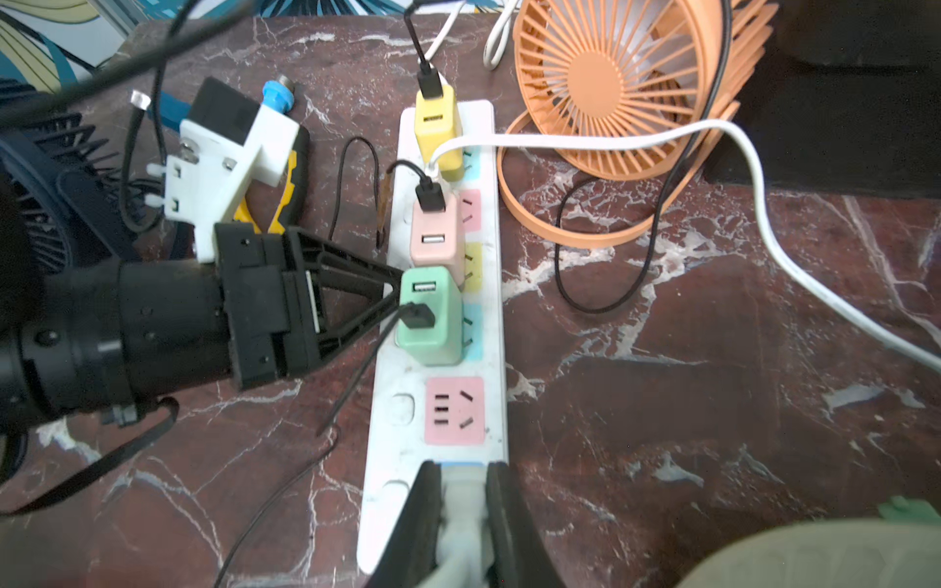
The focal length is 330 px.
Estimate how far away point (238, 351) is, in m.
0.130
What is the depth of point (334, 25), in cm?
39.4
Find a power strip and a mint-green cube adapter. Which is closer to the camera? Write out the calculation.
Power strip: at (465, 386), depth ~ 19.1 cm
Mint-green cube adapter: at (429, 286), depth ~ 17.0 cm
Comparison: 17.0 < 19.1
Closer: mint-green cube adapter
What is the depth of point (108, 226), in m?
0.235
